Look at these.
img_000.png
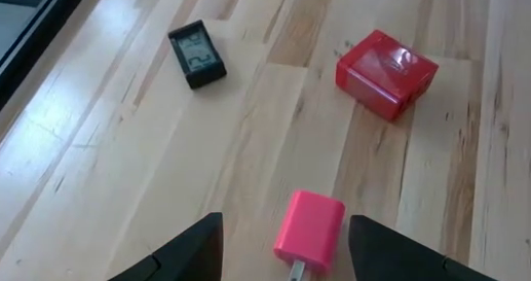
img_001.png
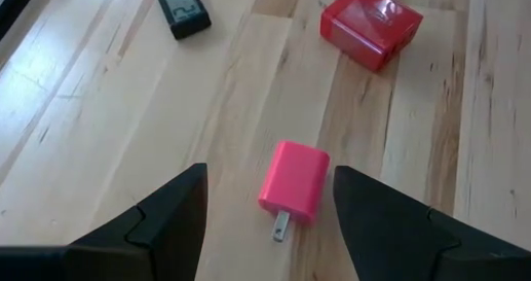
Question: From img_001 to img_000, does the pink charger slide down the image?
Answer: yes

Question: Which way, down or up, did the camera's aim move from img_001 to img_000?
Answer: up

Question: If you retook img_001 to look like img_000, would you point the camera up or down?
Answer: up

